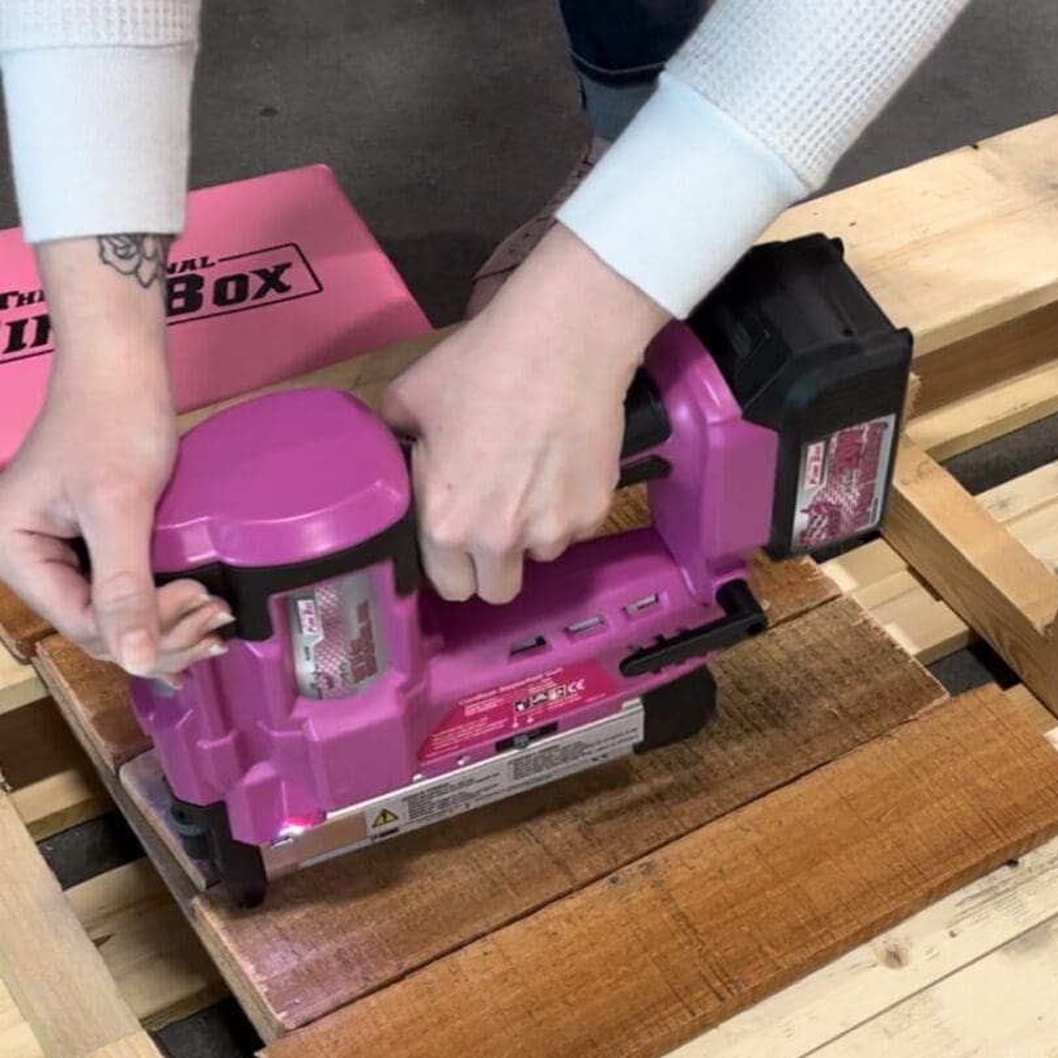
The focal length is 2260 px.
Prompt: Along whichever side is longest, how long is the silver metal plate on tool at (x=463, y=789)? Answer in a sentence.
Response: The object referred to as the silver metal plate on tool at (x=463, y=789) is roughly 16.5 centimeters long.

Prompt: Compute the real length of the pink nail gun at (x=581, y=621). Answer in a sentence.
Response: In the real world, the longest dimension of the pink nail gun at (x=581, y=621) is about 31.6 centimeters.

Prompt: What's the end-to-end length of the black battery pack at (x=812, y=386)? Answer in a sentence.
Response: Based on the photo, the length of the black battery pack at (x=812, y=386) is estimated at 11.5 centimeters.

